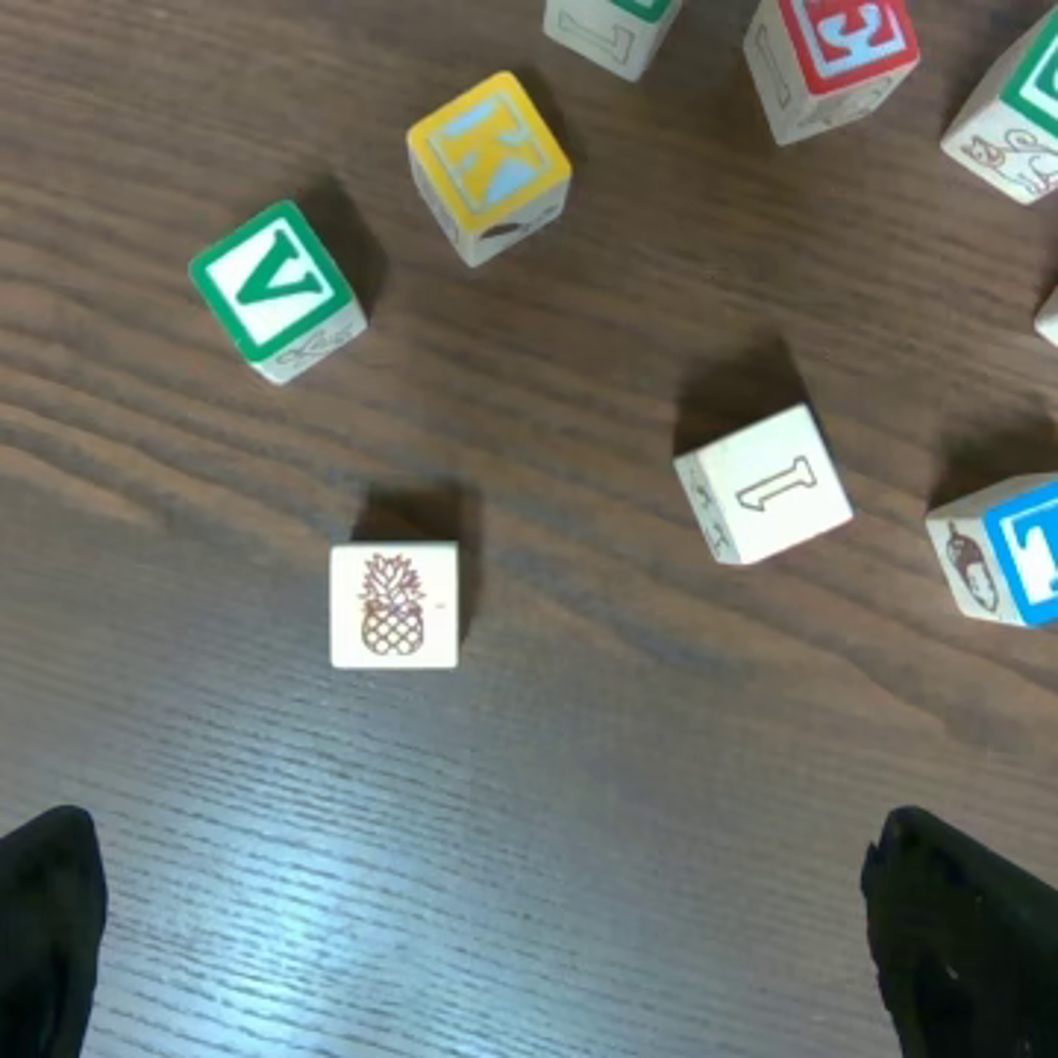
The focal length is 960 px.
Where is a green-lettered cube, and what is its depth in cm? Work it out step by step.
Location: (271, 280)
Endpoints: (227, 328), (330, 260)
Size in pixels = √((330 − 227)² + (328 − 260)²) = 123 px
Real size ≈ 2.9 cm
Distance from the camera = focal length × real size / size in pixels = 960 × 2.9 / 123 = 22.6 cm
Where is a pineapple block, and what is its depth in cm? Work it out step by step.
Location: (395, 577)
Endpoints: (330, 605), (456, 605)
Size in pixels = 456 − 330 = 126 px
Real size ≈ 3.0 cm
Distance from the camera = focal length × real size / size in pixels = 960 × 3.0 / 126 = 22.9 cm
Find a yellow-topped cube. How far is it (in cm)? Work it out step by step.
Location: (492, 171)
Endpoints: (429, 206), (548, 132)
Size in pixels = √((548 − 429)² + (206 − 132)²) = 140 px
Real size ≈ 3.4 cm
Distance from the camera = focal length × real size / size in pixels = 960 × 3.4 / 140 = 23.3 cm
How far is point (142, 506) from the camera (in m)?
0.259
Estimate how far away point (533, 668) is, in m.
0.259
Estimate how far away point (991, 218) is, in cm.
25.9
